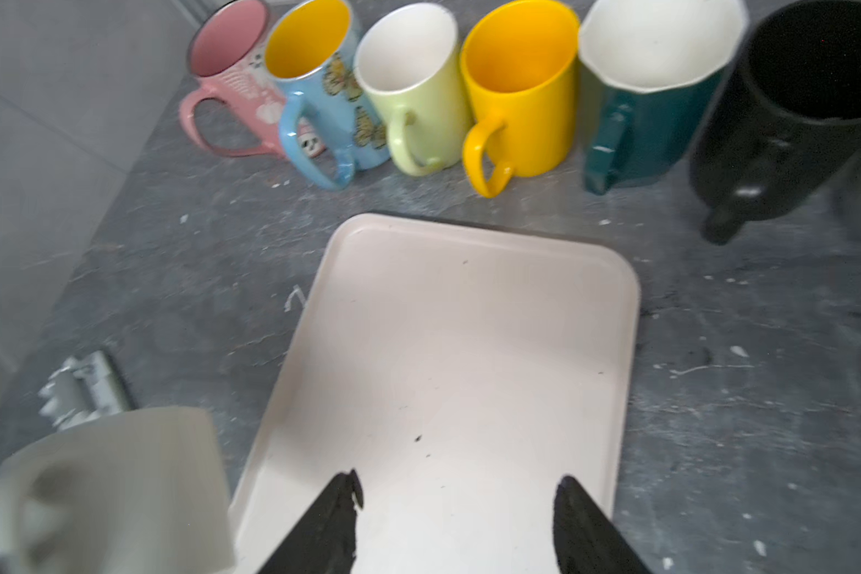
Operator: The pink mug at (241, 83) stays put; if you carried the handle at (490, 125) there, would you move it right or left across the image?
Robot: Left.
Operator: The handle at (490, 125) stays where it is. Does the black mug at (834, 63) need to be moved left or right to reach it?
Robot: Left.
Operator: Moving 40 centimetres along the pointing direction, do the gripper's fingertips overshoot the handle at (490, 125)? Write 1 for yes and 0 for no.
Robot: 1
